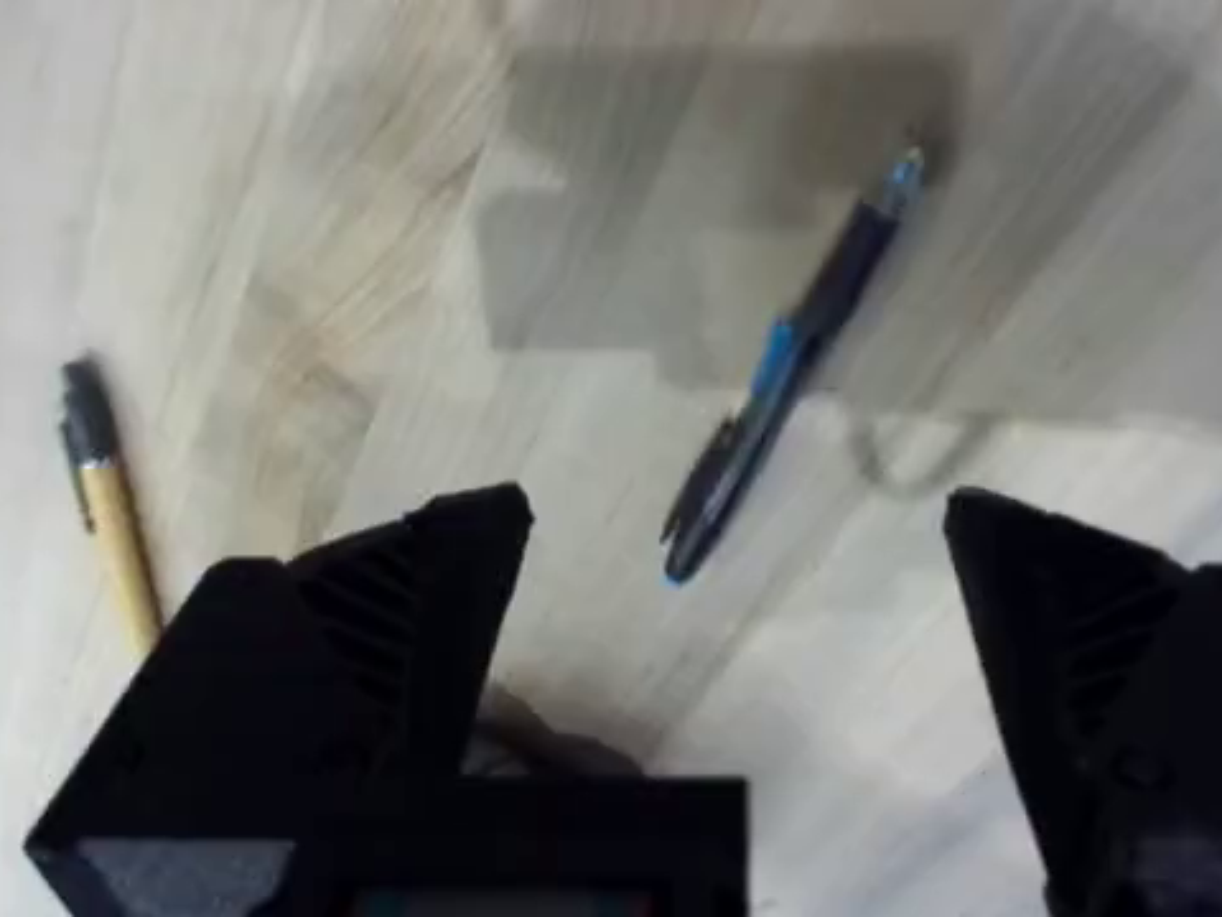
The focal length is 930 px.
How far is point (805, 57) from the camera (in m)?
0.21
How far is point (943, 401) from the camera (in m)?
0.25
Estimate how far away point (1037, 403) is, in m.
0.25
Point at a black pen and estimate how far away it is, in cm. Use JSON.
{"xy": [808, 329], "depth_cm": 24.0}
